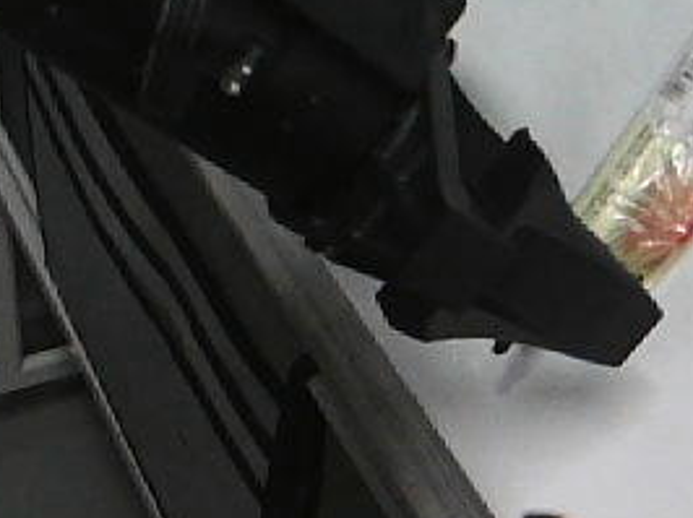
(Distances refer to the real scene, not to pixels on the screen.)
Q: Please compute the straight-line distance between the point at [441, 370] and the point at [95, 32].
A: About 17.7 centimeters apart.
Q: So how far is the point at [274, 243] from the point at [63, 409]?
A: Just about 99.4 centimeters.
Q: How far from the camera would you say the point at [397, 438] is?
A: The depth is 39.5 centimeters.
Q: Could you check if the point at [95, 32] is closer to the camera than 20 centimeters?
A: no
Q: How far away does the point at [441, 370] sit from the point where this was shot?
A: About 39.8 centimeters from the camera.
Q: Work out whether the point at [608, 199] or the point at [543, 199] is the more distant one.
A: That's the point at [608, 199].
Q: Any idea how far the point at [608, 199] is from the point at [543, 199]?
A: I get 7.6 centimeters.
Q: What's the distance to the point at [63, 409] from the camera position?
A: Roughly 139.2 centimeters from the viewpoint.
